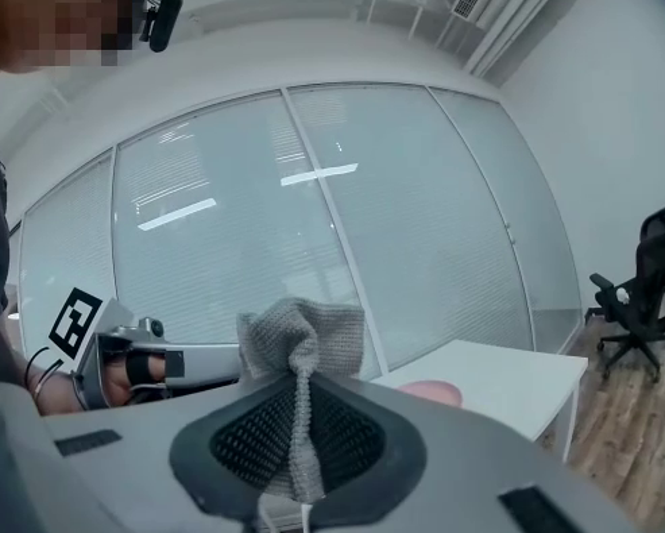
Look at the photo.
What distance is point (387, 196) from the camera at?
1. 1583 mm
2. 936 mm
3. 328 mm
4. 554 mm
2
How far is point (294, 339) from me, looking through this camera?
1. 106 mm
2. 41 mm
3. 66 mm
1
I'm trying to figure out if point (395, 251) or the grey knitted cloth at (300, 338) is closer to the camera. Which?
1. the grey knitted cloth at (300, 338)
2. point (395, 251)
1
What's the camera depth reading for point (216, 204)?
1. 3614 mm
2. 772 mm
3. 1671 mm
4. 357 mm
2
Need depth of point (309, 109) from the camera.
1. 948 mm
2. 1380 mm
1
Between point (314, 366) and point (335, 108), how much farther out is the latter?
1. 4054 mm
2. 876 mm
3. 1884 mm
2
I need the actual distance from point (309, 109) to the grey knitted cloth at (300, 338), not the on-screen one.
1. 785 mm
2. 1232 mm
2
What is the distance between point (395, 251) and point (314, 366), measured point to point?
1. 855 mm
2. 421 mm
1
